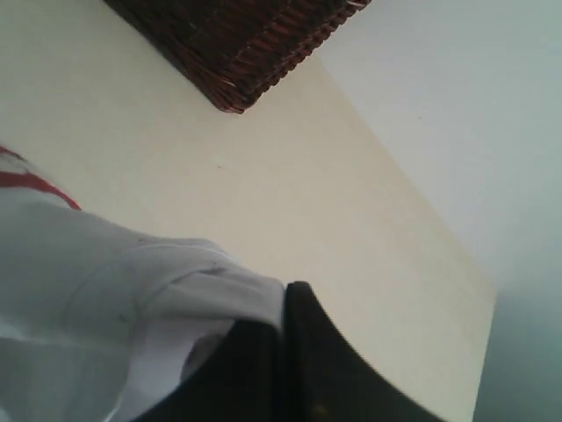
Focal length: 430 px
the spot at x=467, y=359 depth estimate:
63 cm
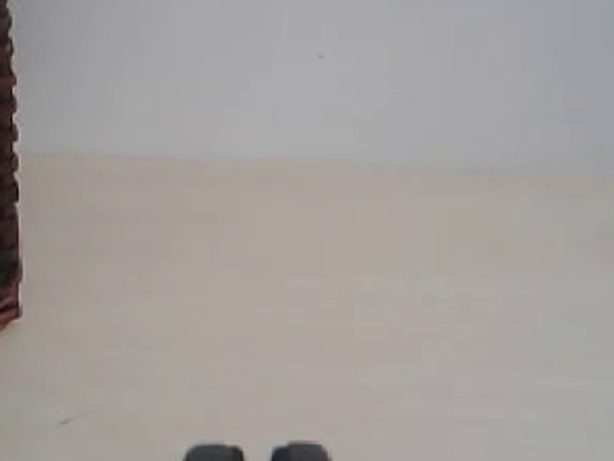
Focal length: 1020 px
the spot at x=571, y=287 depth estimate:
60 cm
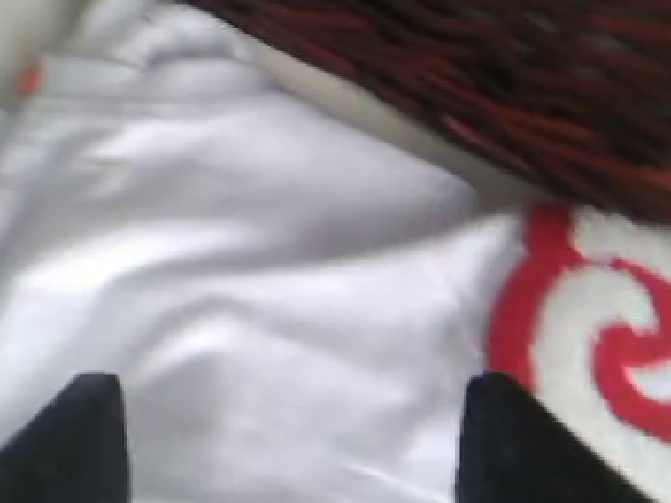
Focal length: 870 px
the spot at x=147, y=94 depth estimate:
28 cm
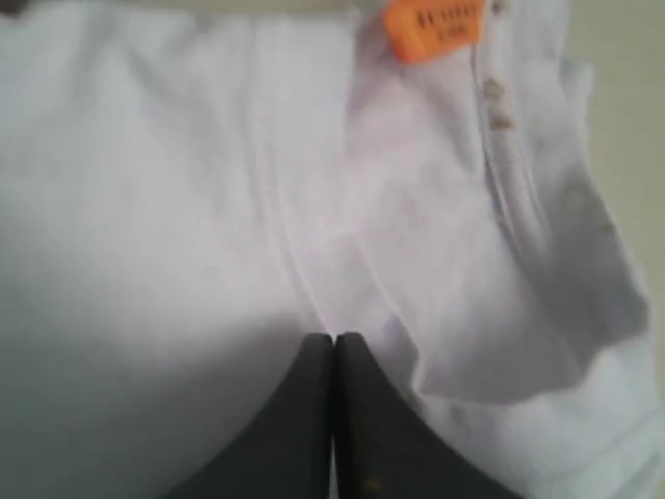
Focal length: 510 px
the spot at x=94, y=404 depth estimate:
15 cm
